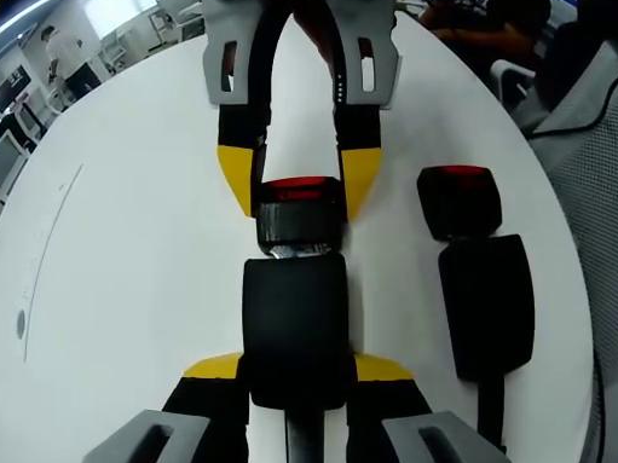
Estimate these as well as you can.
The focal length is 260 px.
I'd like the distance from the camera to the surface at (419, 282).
approximately 133 mm
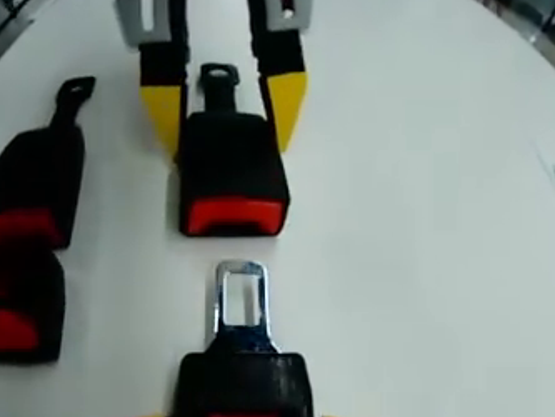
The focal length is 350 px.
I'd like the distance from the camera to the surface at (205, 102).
approximately 222 mm
